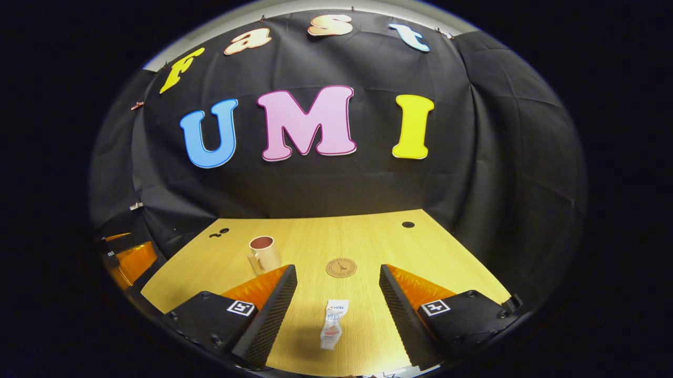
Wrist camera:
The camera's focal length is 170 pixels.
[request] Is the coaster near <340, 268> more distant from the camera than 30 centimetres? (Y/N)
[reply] Y
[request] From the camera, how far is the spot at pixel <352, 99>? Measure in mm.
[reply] 530 millimetres
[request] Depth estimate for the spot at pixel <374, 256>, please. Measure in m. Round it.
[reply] 0.50 metres
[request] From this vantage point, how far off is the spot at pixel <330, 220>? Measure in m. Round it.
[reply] 0.76 metres
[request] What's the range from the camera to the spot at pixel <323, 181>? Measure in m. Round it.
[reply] 0.68 metres
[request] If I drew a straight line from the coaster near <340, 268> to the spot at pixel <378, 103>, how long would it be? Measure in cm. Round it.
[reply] 66 centimetres
